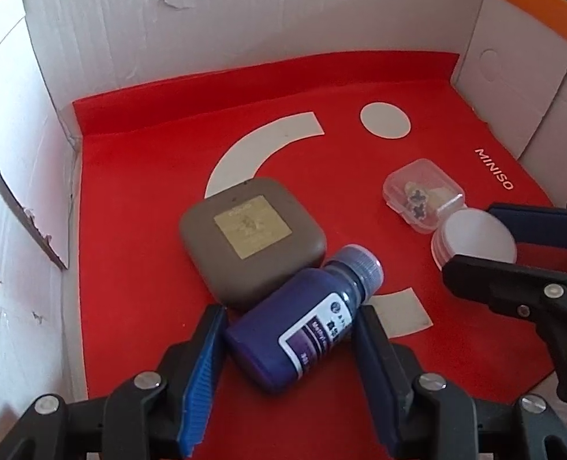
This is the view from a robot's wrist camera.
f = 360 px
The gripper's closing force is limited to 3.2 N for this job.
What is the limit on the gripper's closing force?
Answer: 3.2 N
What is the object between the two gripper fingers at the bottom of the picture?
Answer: A small purple bottle with a label
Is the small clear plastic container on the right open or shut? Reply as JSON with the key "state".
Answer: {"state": "shut"}
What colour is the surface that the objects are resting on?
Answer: Mostly red
At what distance from the camera does the white cardboard box located at (231, 17) appear (inches)?
Answer: Approximately 6.5 inches.
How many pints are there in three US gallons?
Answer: There are 24 US pints in three US gallons.
